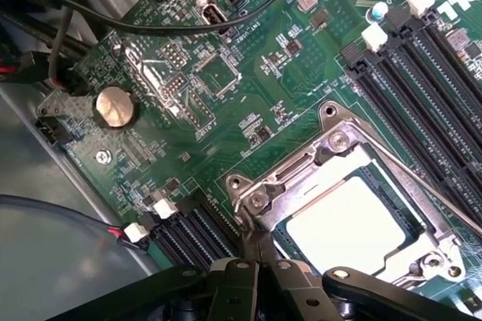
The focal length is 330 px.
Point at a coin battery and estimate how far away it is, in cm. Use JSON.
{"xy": [115, 106], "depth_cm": 16.2}
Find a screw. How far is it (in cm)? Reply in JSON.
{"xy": [259, 197], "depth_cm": 15.7}
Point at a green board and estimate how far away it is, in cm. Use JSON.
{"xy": [257, 90], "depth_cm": 15.4}
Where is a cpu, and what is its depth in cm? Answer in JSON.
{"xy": [351, 220], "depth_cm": 14.9}
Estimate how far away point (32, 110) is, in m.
0.17
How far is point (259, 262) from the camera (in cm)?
12.1
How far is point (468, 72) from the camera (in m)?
0.13
